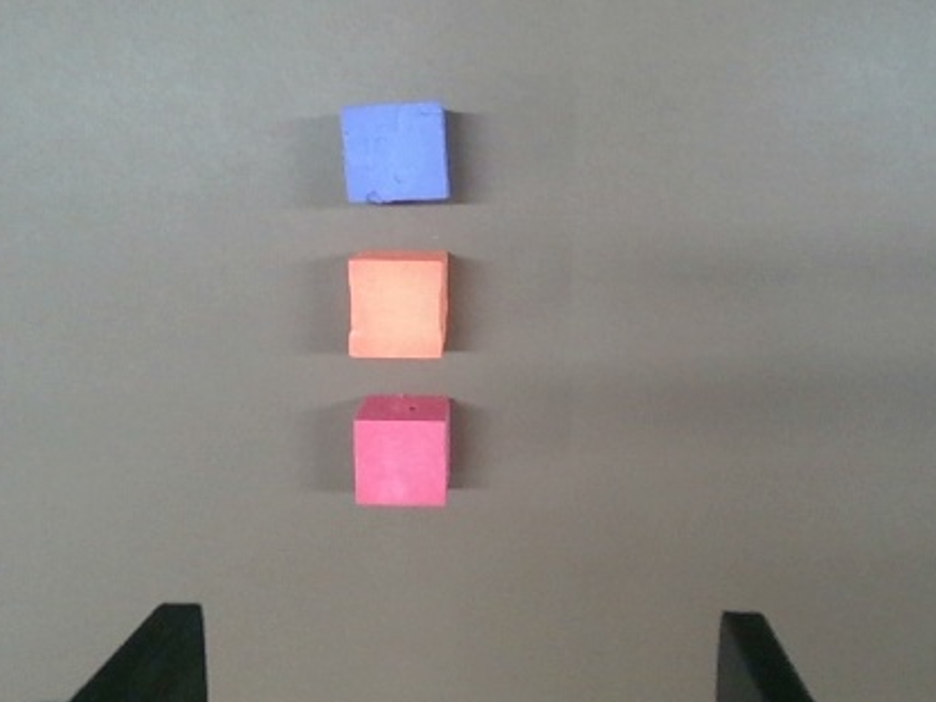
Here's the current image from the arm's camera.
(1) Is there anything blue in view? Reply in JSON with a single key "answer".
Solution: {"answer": "yes"}
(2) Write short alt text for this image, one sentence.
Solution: Three coloured cubes lined up on a plain surface, with dark gripper tips at the bottom edge.
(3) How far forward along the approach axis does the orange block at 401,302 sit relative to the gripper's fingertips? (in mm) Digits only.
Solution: 401
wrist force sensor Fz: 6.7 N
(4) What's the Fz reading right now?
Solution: 6.7 N
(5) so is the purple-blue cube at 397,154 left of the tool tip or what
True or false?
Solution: true
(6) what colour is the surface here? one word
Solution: Grey
